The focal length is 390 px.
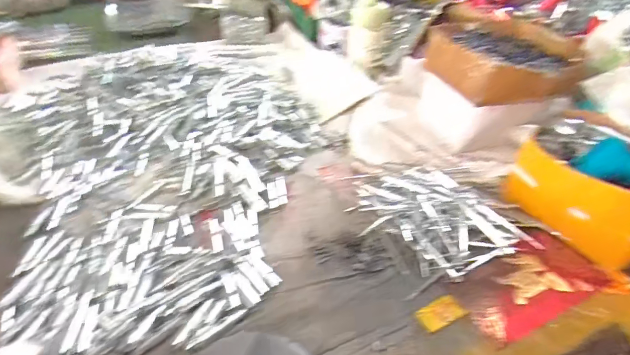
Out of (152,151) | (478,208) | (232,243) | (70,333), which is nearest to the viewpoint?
(70,333)

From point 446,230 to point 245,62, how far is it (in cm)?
55.0

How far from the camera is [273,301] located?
0.38 meters

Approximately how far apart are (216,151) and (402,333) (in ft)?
1.12

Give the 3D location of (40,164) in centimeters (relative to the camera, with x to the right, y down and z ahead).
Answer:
(-38.0, -1.8, 53.4)

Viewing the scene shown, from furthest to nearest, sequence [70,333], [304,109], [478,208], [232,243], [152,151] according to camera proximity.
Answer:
[304,109], [152,151], [478,208], [232,243], [70,333]

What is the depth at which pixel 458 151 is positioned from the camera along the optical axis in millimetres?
595

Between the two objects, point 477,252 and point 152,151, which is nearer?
point 477,252

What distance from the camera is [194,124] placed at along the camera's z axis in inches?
23.32

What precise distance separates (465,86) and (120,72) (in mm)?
573

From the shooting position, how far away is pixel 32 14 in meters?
1.05

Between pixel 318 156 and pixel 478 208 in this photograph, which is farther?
pixel 318 156

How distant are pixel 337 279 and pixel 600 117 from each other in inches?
15.60

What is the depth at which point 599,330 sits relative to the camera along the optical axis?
358mm

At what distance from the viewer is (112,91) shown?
0.65m

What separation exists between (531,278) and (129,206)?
1.544 ft

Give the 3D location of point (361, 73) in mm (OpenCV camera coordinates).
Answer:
(91, -201, 744)

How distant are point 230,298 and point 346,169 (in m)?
0.25

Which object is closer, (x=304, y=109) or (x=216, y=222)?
(x=216, y=222)

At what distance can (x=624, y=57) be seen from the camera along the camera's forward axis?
578mm

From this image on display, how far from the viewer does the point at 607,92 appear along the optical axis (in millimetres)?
477

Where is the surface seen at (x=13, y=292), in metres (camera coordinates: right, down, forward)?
(-0.293, 0.112, 0.375)

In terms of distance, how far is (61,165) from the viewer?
1.771ft
